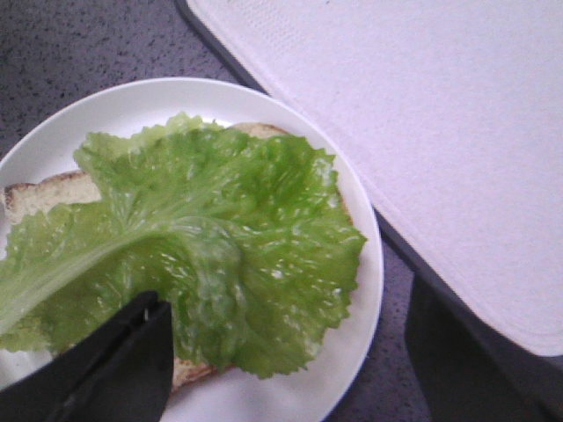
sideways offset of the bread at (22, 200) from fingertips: Left: 4.6 inches
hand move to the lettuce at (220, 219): Left: 1.1 inches, up: 0.0 inches, forward: 2.6 inches
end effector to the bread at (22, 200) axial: 3.2 inches
